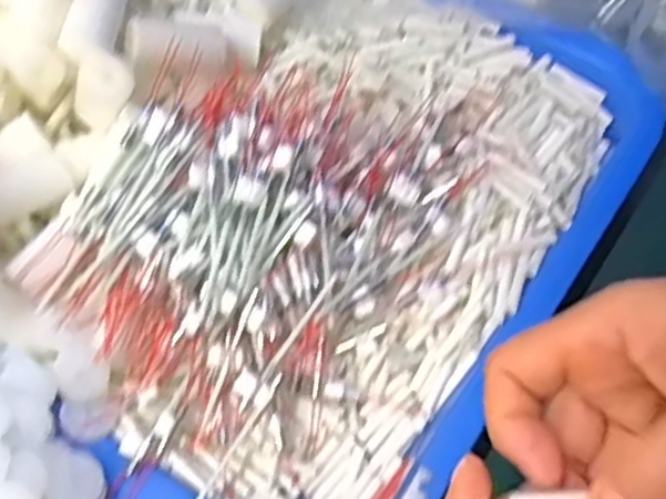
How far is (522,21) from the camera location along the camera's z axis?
39.8cm

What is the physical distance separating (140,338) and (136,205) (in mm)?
52

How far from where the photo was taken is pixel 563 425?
0.26 meters

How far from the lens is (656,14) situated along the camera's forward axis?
1.222ft

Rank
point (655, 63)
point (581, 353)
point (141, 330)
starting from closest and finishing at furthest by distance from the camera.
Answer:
point (581, 353)
point (141, 330)
point (655, 63)

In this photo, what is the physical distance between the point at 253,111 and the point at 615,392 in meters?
0.17

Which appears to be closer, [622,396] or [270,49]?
[622,396]

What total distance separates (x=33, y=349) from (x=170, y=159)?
0.09 meters

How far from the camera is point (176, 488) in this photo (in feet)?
0.98

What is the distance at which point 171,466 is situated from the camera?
30.1cm

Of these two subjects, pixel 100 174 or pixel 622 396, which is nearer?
pixel 622 396

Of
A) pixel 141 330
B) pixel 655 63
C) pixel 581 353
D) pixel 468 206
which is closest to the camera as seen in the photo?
pixel 581 353

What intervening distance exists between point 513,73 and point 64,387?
254mm

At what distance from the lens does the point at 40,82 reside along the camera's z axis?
31.9 centimetres

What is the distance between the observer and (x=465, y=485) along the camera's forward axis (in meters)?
0.23

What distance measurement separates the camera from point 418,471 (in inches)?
11.56

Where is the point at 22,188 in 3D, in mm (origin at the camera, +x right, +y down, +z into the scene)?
(-128, -25, 327)

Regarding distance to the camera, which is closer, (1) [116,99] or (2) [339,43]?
(1) [116,99]

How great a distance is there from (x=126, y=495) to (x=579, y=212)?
0.22 metres

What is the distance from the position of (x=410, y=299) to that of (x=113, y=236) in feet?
0.40

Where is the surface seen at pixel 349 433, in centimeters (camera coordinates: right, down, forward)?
(0.7, 7.7, 32.3)

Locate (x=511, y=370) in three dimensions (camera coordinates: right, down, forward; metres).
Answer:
(0.057, 0.039, 0.250)

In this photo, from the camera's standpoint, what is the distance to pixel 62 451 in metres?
0.28
